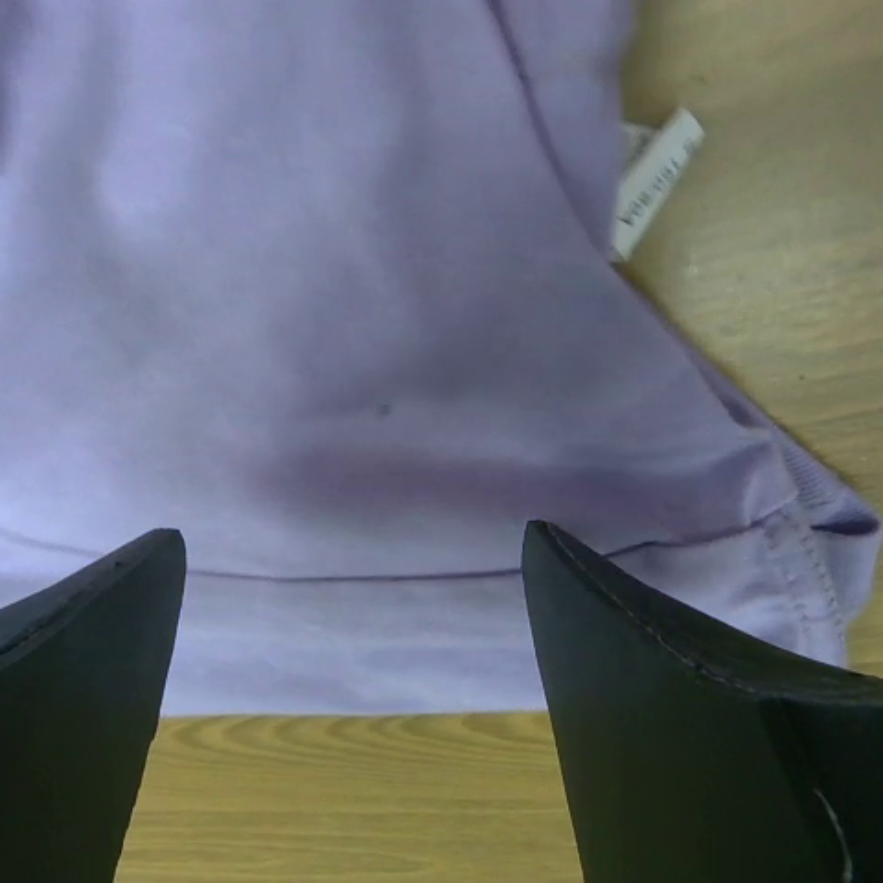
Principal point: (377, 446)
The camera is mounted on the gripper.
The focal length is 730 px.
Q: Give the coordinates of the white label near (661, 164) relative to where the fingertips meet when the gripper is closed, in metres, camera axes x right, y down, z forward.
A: [0.057, -0.071, -0.017]
